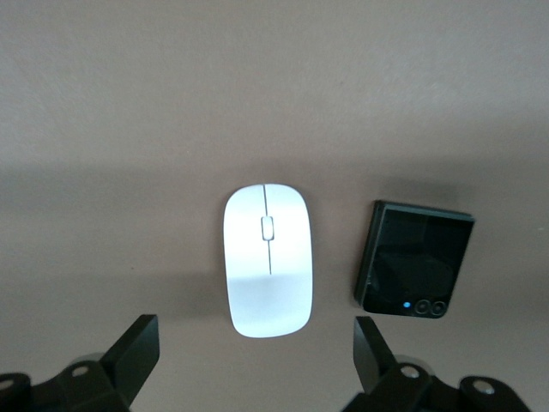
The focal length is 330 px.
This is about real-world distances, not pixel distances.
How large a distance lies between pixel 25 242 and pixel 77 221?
1.42 inches

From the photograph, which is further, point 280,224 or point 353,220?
point 353,220

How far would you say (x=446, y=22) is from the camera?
21.5 centimetres

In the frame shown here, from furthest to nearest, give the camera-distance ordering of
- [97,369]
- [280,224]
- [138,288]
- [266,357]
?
[266,357] > [138,288] > [280,224] > [97,369]

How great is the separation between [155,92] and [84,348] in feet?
0.601

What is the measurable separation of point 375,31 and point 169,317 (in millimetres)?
237

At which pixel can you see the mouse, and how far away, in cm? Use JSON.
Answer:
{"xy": [268, 262], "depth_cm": 20.9}

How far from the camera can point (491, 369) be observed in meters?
0.281

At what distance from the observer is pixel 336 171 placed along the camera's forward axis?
0.227 m

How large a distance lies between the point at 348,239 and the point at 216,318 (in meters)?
0.111

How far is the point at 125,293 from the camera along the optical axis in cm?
22.8

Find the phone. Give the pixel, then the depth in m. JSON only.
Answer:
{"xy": [416, 260], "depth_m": 0.233}

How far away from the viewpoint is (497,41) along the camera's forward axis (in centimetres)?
22.2

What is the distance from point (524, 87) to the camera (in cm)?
23.1

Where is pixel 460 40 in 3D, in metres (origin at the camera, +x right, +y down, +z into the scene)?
(0.122, -0.112, 0.219)

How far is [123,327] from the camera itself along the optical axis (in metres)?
0.233

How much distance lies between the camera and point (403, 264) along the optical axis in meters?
0.233

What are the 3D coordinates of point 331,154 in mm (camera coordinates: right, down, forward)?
(37, -38, 224)
